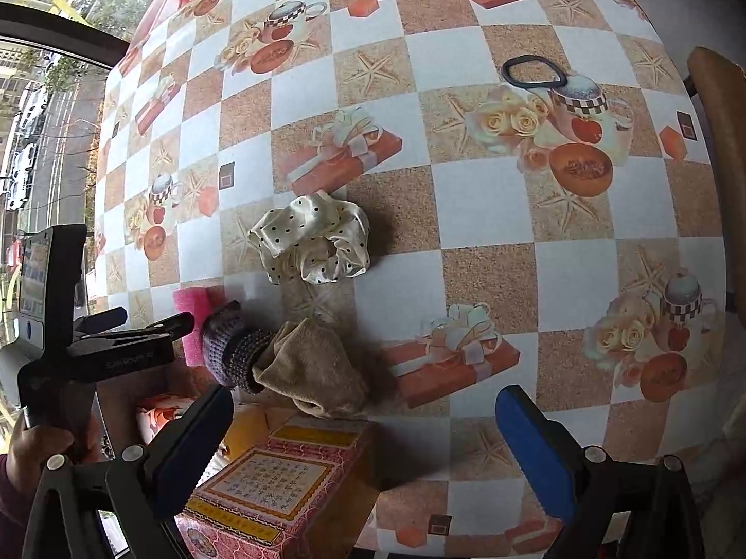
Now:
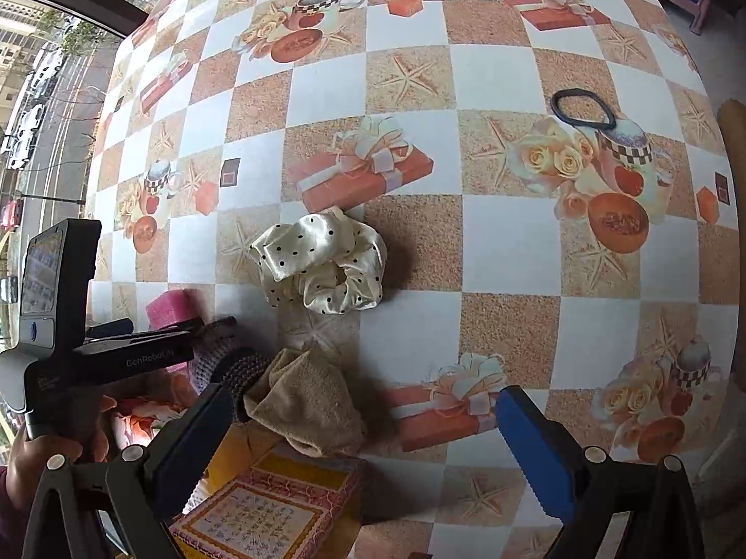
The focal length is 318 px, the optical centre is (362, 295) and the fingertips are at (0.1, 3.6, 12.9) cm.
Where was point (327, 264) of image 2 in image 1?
[318, 239]
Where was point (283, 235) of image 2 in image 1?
[276, 217]
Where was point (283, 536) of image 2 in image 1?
[297, 488]
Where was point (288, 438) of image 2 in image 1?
[294, 400]
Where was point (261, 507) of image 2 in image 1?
[277, 467]
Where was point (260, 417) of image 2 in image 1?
[266, 382]
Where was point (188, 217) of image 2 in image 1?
[193, 221]
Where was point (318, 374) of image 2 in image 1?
[315, 338]
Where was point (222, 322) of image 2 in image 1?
[227, 307]
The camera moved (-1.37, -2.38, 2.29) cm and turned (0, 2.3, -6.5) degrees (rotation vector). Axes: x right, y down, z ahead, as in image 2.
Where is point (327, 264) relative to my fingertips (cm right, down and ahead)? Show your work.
In image 1: (318, 239)
Lens distortion: small
Corrected for the turn = (318, 239) rotated by (0, -2.3, 6.5) degrees = (312, 233)
Parallax in y = 233 - 264 = -31 px
Pixels from centre = 233 - 295 = -62 px
Depth = (focal length * move down - pixels from centre * move ahead) / parallax = (318 * (-2.38) - (-62) * 2.29) / (-31) = (-756.84 - (-141.98)) / (-31) = -614.86 / (-31) = 19.8 cm
Right of the camera = (x - centre x) * depth / focal length = (327 - 362) * 19.8 / 318 = -2.2 cm
Down from the camera = (y - centre y) * depth / focal length = (264 - 295) * 19.8 / 318 = -1.9 cm
From the fingertips = (right, down, depth) - fingertips = (-2.2, -1.9, 19.8) - (0.1, 3.6, 12.9) = (-2.3, -5.5, 6.9) cm
Is that point where the fingertips would close? no
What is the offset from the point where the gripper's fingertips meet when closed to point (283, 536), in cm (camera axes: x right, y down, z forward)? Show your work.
In image 1: (297, 488)
Lens distortion: too large to triangulate
Depth: about 13.0 cm
Right of the camera: about -4.2 cm
Down from the camera: about 12.9 cm
From the fingertips = (right, down, depth) - fingertips = (-4.2, 12.9, 13.0) - (0.1, 3.6, 12.9) = (-4.3, 9.3, 0.1) cm
Is that point where the fingertips would close? no
